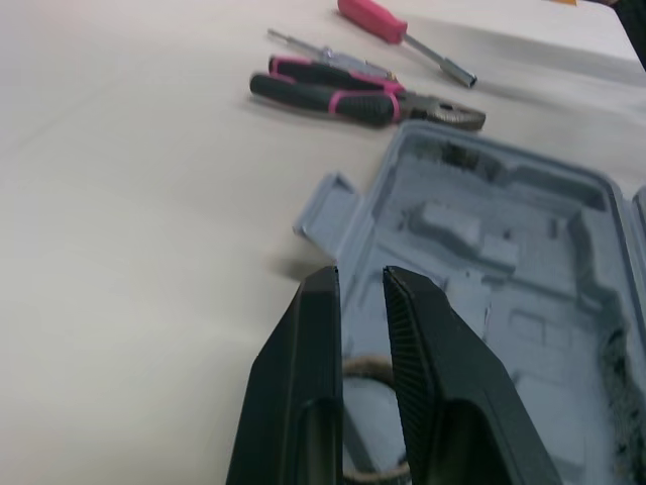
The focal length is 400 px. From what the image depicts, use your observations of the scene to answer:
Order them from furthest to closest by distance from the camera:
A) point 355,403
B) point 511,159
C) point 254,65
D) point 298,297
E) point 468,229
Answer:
point 254,65, point 511,159, point 468,229, point 355,403, point 298,297

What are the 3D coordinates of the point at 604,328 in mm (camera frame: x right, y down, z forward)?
(112, 35, 160)

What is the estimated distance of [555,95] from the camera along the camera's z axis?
1.074 ft

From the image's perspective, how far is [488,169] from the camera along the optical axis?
227mm

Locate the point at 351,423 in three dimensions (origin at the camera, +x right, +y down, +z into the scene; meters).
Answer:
(0.008, 0.055, 0.120)

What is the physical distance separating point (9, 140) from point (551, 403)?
282 mm

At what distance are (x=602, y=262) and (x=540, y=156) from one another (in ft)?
0.232

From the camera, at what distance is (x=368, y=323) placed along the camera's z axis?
14.7 cm

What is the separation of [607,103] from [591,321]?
0.831ft

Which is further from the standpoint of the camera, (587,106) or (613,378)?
(587,106)

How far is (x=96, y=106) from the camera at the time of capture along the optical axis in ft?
0.800

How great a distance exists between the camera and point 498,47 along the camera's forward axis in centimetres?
38.5

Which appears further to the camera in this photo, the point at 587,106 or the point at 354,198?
the point at 587,106

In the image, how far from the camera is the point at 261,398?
0.060 meters

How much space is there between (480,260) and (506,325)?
31 mm

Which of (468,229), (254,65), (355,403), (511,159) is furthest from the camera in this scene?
(254,65)

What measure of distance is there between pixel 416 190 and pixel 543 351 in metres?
0.098

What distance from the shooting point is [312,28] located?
36.7 cm

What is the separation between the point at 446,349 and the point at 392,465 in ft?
0.220

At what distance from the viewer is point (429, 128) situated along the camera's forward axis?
0.232 meters

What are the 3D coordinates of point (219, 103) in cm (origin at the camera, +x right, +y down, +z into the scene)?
(-7.0, -9.1, 26.0)

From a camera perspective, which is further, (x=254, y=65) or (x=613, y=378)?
(x=254, y=65)

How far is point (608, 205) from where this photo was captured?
207mm
